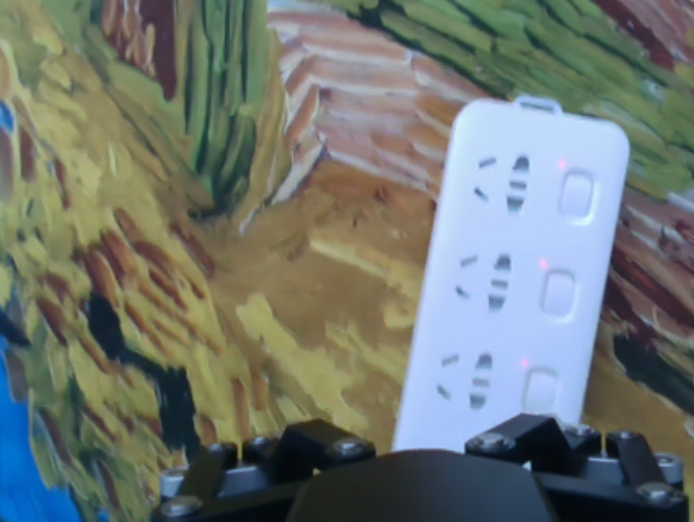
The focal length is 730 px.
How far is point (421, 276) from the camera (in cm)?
32.7
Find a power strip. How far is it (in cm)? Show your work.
Pixel: (535, 173)
Endpoints: (427, 266), (602, 299)
Size in pixels = √((602 − 427)² + (299 − 266)²) = 178 px
Real size ≈ 7.3 cm
Distance = focal length × real size / size in pixels = 730 × 7.3 / 178 = 29.9 cm
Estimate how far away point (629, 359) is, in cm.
33.4
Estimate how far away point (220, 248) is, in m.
0.323
